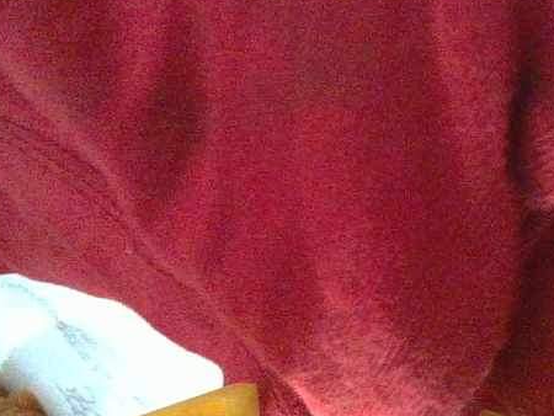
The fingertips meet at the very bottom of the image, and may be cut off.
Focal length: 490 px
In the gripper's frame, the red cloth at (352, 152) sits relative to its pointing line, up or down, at 52 mm up.
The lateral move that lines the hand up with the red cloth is 3 mm to the right.
